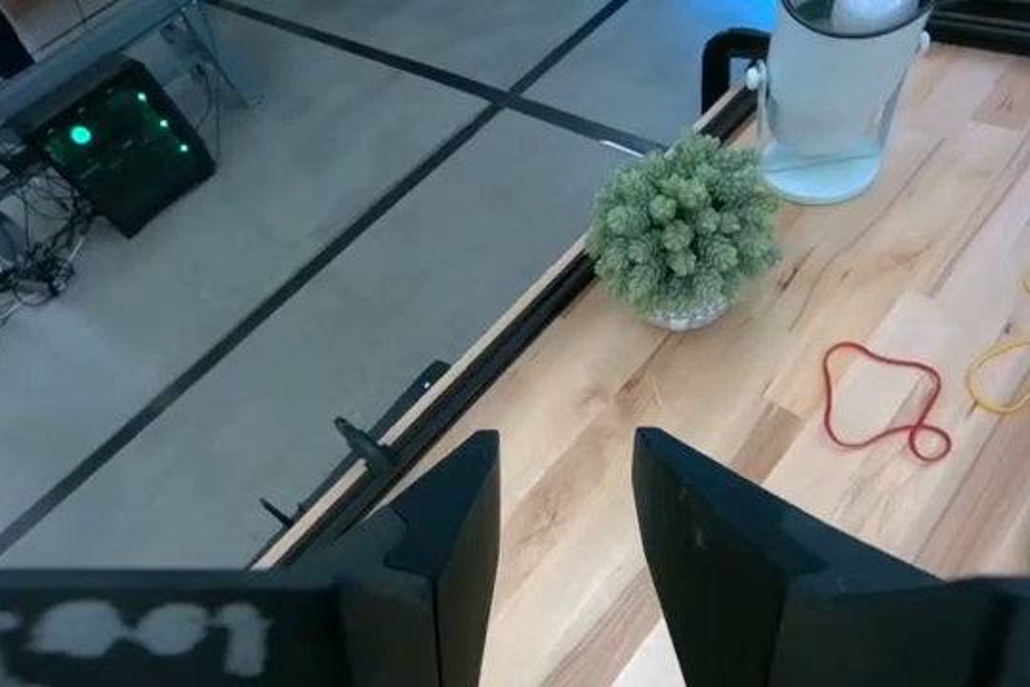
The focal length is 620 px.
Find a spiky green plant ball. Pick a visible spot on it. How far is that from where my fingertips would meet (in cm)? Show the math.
Where the fingertips would meet: at (572, 457), depth ≈ 11.0 cm
Spiky green plant ball: at (683, 245), depth ≈ 43.0 cm
Ahead = object depth - fingertip depth = 43.0 - 11.0 = 32.0 cm
Right of the fingertips ≈ 10.7 cm
Down from the fingertips ≈ -9.2 cm
Total distance = sqrt(ahead^2 + right^2 + down^2) = sqrt(32.0^2 + 10.7^2 + (-9.2)^2) = 35.0 cm
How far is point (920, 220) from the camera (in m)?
0.528
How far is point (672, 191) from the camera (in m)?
0.439
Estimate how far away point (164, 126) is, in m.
2.302
